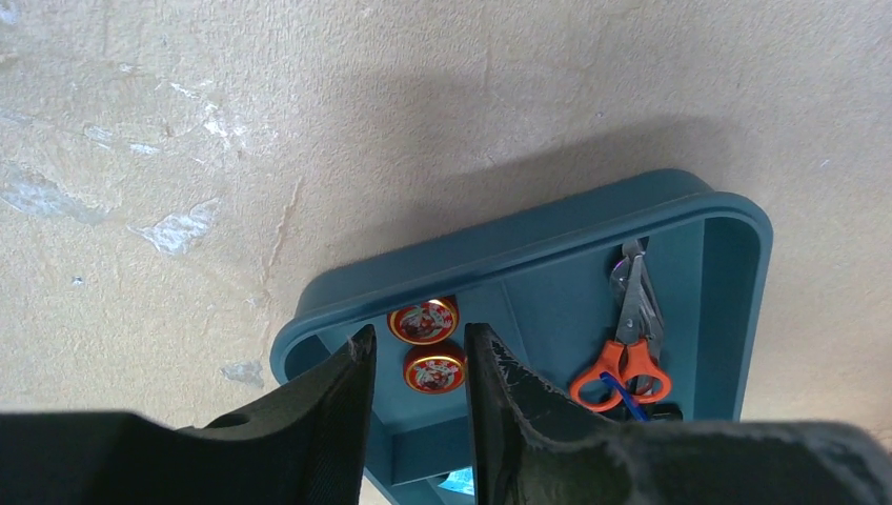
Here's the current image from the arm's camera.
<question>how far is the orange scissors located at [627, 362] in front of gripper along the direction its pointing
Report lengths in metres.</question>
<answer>0.013</answer>
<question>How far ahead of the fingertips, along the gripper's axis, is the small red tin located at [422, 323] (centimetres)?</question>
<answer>1.0</answer>
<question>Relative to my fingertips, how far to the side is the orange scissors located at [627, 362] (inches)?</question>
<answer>3.2 right</answer>
